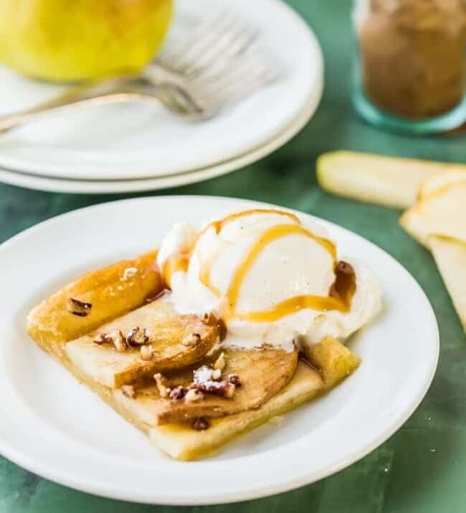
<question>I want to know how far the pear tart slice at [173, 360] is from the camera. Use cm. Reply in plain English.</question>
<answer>The depth is 53.6 cm.</answer>
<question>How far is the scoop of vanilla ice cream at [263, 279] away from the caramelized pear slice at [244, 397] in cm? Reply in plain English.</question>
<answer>They're about 5.7 cm apart.</answer>
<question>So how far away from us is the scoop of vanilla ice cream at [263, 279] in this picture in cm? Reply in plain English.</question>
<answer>That's 56.5 cm.</answer>
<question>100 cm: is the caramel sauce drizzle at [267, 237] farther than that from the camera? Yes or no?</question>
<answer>No.</answer>
